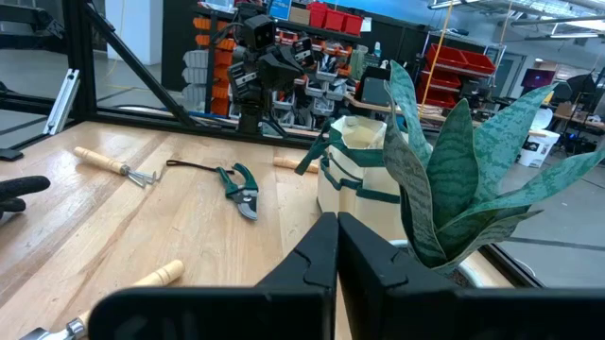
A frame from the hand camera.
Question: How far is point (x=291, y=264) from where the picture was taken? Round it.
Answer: 0.07m.

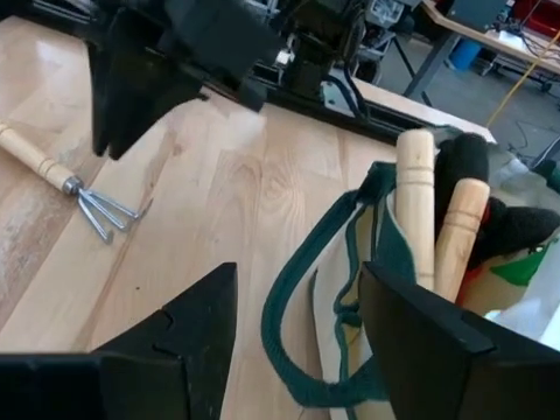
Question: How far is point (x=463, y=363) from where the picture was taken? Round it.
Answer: 0.06m.

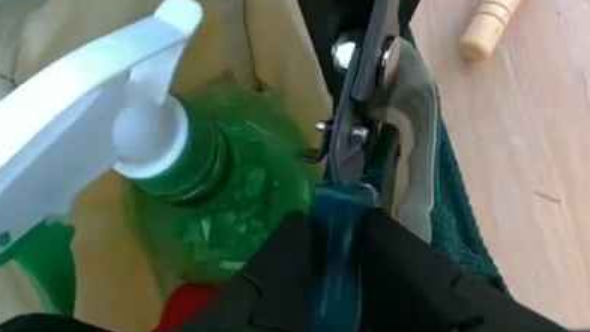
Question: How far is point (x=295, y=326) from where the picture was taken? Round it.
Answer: 0.06m.

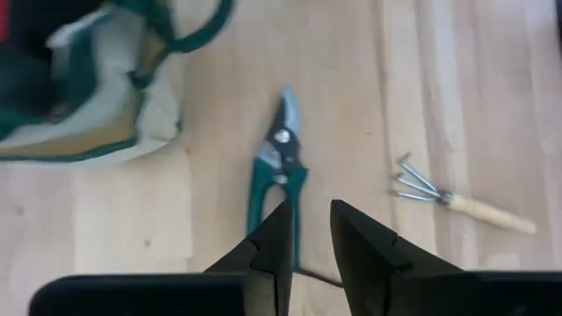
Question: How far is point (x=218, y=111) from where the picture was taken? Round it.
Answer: 0.26m.

